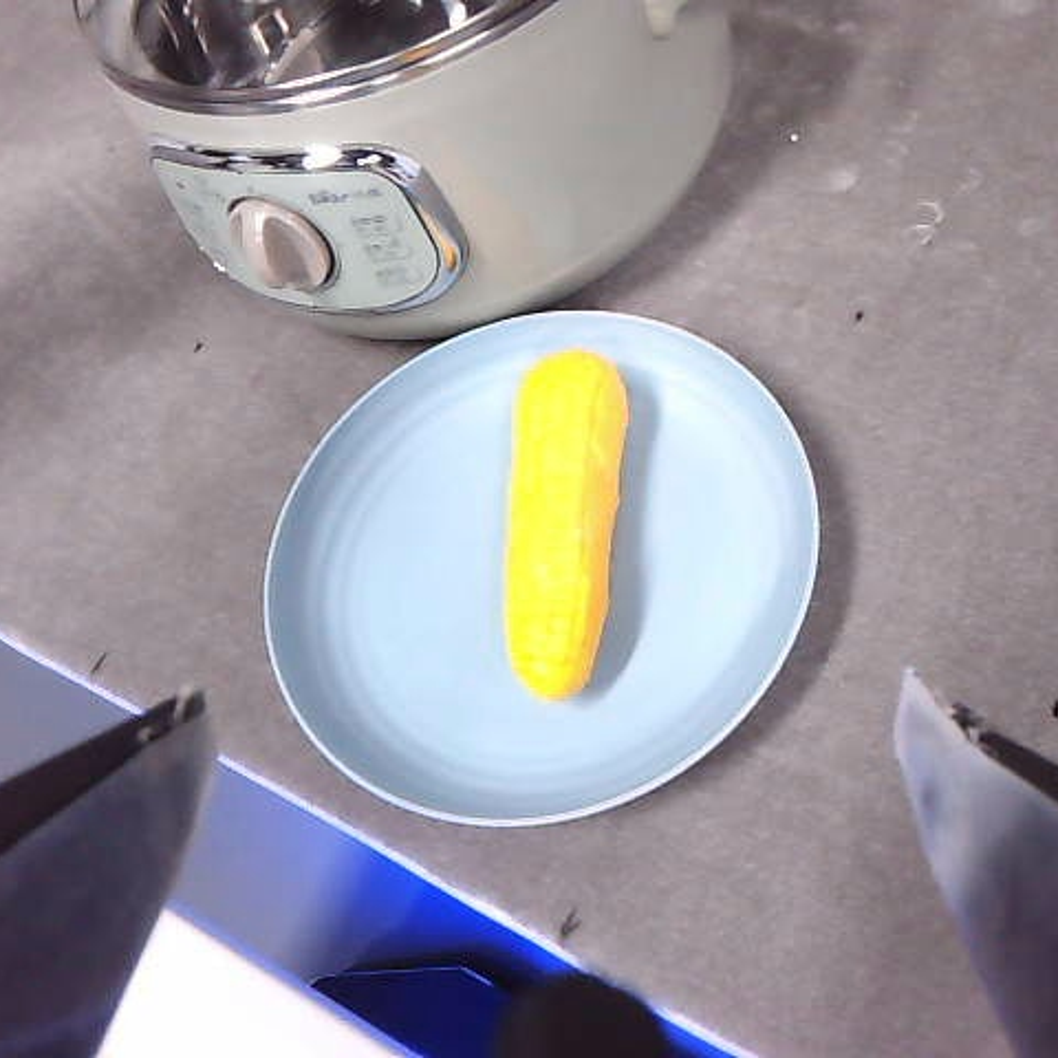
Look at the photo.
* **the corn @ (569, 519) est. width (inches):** 1.5
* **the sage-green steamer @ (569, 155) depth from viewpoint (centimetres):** 35.5
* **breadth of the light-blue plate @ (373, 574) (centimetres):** 20.3
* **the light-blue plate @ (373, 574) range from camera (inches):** 15.2
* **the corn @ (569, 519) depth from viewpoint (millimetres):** 339
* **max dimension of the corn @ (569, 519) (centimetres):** 13.1
